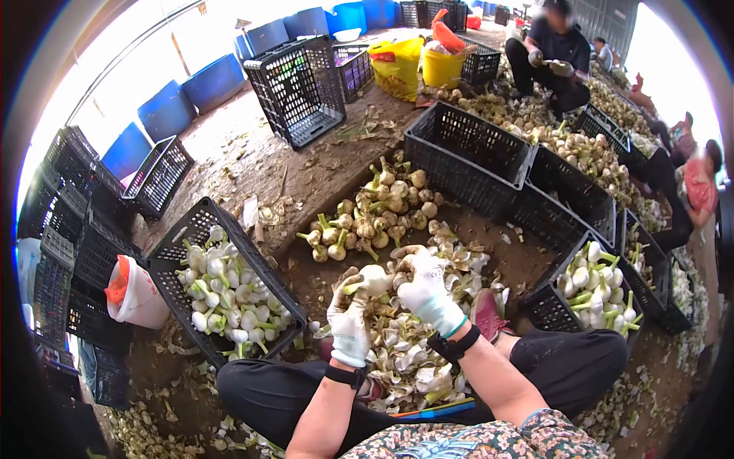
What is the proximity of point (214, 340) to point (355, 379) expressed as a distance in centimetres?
48.0

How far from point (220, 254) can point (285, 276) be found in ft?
0.88

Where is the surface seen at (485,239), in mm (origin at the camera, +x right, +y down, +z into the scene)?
(405, -1, 810)

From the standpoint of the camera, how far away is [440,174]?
83.3 centimetres

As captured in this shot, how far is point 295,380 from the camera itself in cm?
33.2

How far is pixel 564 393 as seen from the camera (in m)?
0.27

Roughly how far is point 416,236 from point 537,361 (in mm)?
581

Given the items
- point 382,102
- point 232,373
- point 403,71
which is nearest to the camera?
point 232,373

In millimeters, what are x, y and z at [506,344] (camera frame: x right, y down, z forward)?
(346, 278, 514)

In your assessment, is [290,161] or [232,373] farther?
[290,161]

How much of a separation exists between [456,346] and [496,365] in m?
0.07

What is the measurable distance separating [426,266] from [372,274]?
3.58 inches

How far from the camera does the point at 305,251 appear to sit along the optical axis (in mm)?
840

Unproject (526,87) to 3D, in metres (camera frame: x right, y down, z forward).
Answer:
(1.147, -1.166, 1.245)

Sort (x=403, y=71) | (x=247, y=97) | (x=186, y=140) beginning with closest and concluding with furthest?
(x=403, y=71), (x=186, y=140), (x=247, y=97)

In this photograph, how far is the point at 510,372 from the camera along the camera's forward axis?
0.28 m

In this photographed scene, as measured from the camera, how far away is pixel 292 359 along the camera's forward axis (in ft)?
2.23

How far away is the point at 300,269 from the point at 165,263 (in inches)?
19.46

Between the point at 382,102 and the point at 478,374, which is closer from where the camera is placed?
the point at 478,374

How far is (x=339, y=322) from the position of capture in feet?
1.14

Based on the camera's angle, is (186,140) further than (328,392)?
Yes

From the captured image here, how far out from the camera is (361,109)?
3.420 feet

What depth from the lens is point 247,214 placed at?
79.3 centimetres
